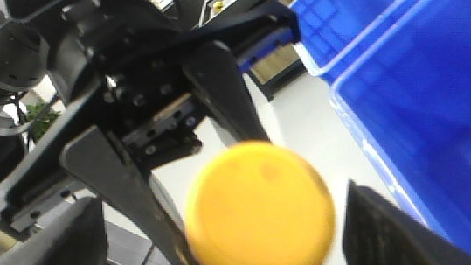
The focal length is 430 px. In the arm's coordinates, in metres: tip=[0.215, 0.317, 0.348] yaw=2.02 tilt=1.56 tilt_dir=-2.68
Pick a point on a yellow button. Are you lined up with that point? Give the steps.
Yellow button: at (259, 215)
Where the gripper would land if it went straight down: (226, 222)
Error right in the picture ~ 0.012 m
Error up in the picture ~ -0.009 m
Picture right, in the arm's axes = (cos(yaw), sin(yaw)) = (cos(2.02), sin(2.02)) = (-0.434, 0.901)
Picture up, in the arm's axes = (-sin(yaw), cos(yaw)) = (-0.901, -0.434)
Move = error right * picture right + error up * picture up = 0.012 * (-0.434, 0.901) + (-0.009) * (-0.901, -0.434) = (0.003, 0.015) m
Target = tip + move = (0.215, 0.317) + (0.003, 0.015) = (0.218, 0.332) m
Length of the move = sqrt(0.003**2 + 0.015**2) = 0.015 m
Lined up (within 0.02 m)? 0.015 < 0.02, so yes
